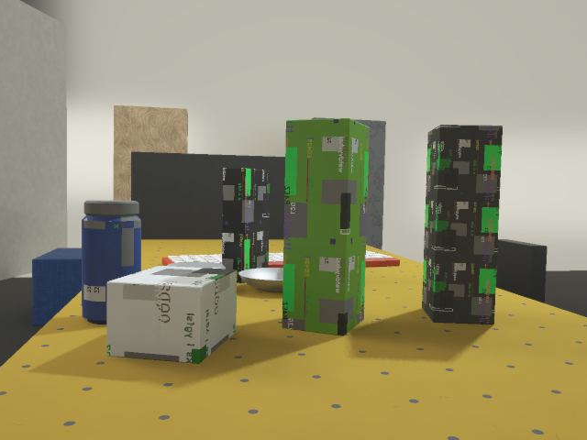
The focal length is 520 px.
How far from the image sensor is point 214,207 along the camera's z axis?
4.781 ft

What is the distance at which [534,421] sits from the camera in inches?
13.11

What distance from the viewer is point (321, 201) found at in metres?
0.52

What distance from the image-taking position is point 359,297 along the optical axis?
1.853ft

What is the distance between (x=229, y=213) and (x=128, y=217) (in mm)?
263

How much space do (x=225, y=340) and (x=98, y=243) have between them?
0.17 metres

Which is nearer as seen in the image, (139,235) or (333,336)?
(333,336)

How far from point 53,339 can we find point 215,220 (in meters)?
0.98

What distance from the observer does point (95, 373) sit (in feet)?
1.33

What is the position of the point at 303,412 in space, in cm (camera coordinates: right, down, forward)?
(0.6, 12.5, 34.0)

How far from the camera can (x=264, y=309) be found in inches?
24.79

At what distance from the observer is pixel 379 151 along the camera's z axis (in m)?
2.86

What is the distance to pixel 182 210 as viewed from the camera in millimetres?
1442

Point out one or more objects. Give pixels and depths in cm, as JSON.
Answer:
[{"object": "jar", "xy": [107, 251], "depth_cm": 53.7}, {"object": "box", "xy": [245, 219], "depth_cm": 79.4}]

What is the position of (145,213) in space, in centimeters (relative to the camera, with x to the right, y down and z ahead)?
(-40.1, -1.9, 142.3)

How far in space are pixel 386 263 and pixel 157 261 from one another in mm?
441

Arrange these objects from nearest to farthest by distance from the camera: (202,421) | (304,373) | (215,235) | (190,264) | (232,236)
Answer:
1. (202,421)
2. (304,373)
3. (190,264)
4. (232,236)
5. (215,235)

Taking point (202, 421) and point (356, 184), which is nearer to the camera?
point (202, 421)
